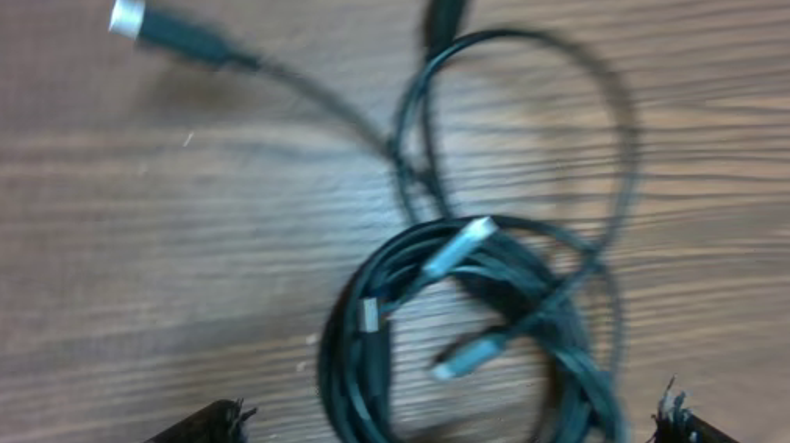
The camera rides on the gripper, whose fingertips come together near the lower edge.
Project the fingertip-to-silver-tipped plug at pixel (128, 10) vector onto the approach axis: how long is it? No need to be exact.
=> 87 mm.
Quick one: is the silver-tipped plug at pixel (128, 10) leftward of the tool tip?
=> yes
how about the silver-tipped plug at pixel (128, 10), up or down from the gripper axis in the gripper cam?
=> Up, in the camera frame.
